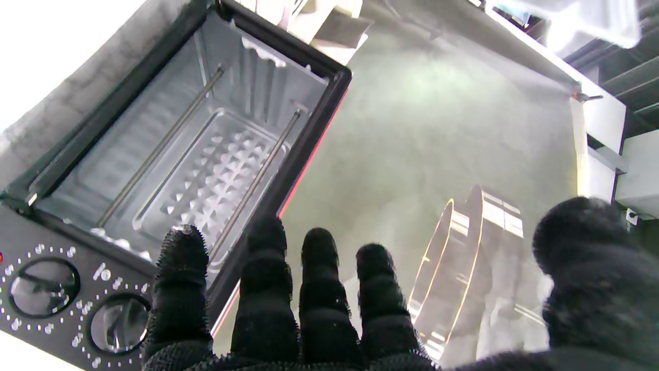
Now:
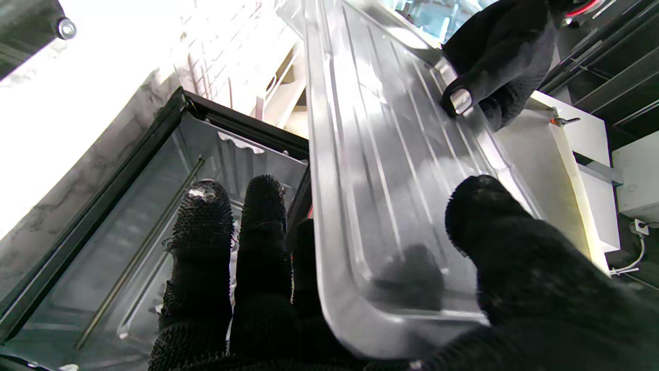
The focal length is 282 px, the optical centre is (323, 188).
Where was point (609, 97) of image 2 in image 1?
[639, 82]
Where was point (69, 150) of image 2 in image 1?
[99, 27]
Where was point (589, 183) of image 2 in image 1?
[593, 165]
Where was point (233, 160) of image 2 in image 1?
[253, 72]
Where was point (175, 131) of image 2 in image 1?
[198, 31]
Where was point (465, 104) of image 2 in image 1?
moved
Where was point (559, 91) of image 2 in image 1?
[590, 68]
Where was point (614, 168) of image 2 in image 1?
[622, 156]
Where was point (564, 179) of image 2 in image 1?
[571, 155]
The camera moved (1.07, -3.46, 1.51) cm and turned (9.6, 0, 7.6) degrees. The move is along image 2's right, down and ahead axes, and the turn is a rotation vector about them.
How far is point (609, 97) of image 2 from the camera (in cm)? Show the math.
Same point in image 1: (639, 82)
Lens distortion: too large to triangulate
Depth: about 212.5 cm
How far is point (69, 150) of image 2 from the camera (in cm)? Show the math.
Same point in image 1: (99, 27)
Lens distortion: small
Corrected for the turn = (99, 27) rotated by (-9.6, 0, -7.6) degrees = (99, 112)
Disparity in y = 112 - 150 = -38 px
Pixels from centre = 112 - 188 = -76 px
Depth = (focal length * move down - pixels from centre * move ahead) / disparity = (282 * (-3.46) - (-76) * 1.51) / (-38) = (-975.72 - (-114.76)) / (-38) = -860.96 / (-38) = 22.7 cm
